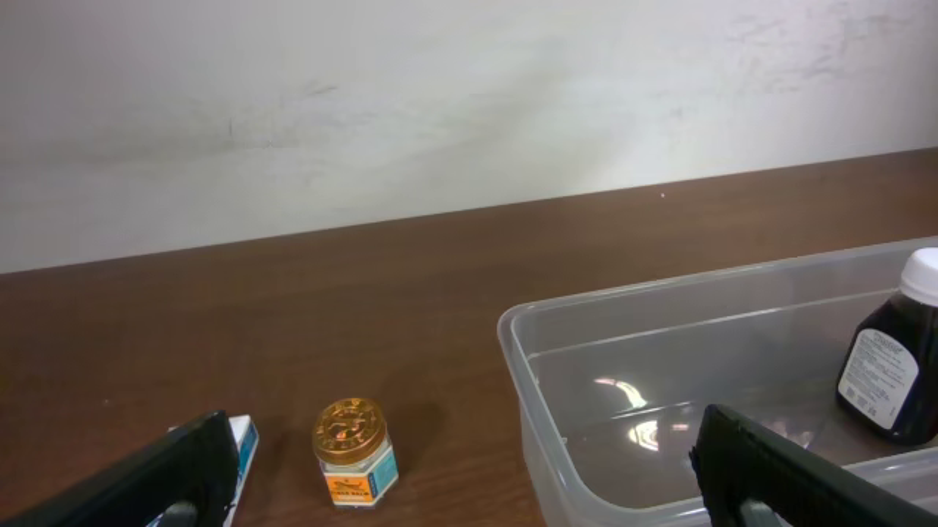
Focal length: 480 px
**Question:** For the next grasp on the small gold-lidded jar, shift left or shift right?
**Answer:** It's left for the small gold-lidded jar.

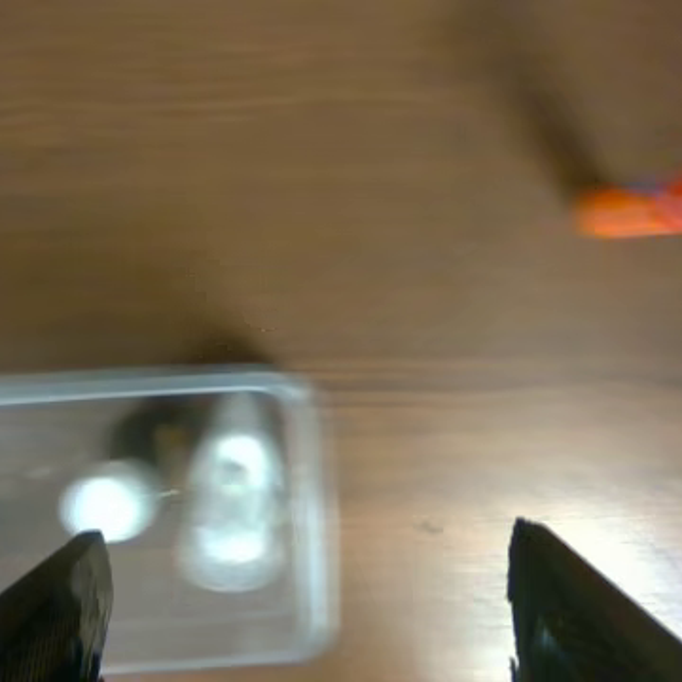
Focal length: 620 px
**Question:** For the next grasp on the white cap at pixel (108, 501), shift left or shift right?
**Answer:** It's left for the white cap at pixel (108, 501).

